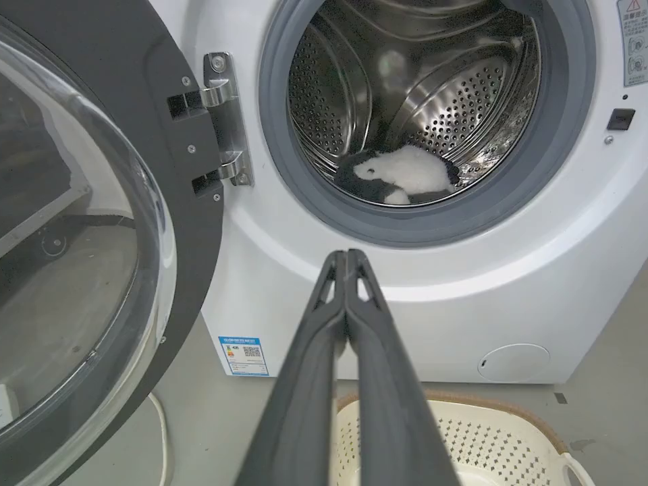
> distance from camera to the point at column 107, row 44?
0.226 metres
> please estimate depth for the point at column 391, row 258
0.445 metres
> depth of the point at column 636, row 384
0.562 metres
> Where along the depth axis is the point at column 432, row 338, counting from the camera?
0.503 metres
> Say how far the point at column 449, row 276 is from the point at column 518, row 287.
0.090 metres
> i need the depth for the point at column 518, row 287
0.425 metres
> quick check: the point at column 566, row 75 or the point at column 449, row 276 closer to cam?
the point at column 566, row 75
